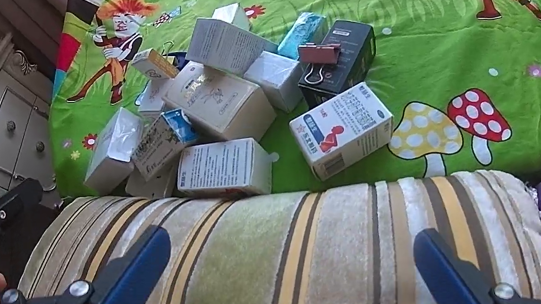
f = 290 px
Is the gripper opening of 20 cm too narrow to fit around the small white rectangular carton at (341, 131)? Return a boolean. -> False
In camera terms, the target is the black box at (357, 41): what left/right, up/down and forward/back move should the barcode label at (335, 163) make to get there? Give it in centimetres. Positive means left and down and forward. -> [-2.4, -10.3, 2.4]
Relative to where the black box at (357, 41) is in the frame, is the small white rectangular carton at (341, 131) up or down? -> down
